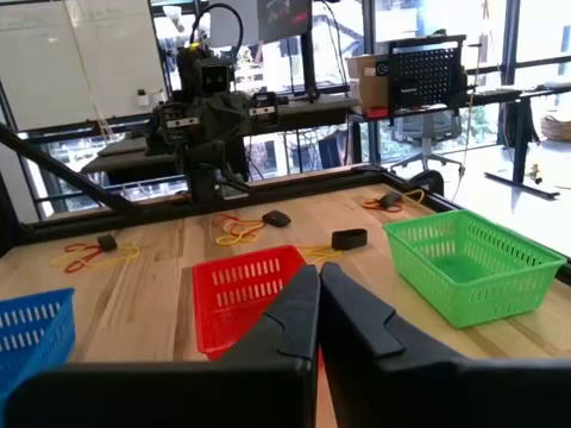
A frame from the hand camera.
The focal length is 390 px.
* **forward reach from the jaw tips to the red basket located at (238, 283):** 0.275 m
* **jaw tip to the green basket located at (469, 247) distance:** 0.414 m
* **the red basket located at (238, 283) up/down offset (gripper frame):** down: 0.165 m
* **Cam-frame end effector up/down to face the blue basket located at (4, 339):** down
* **sideways offset of the blue basket located at (4, 339) from fingertips:** left: 0.296 m
* **forward gap from the gripper tips along the approach axis to the blue basket located at (4, 339):** 0.224 m
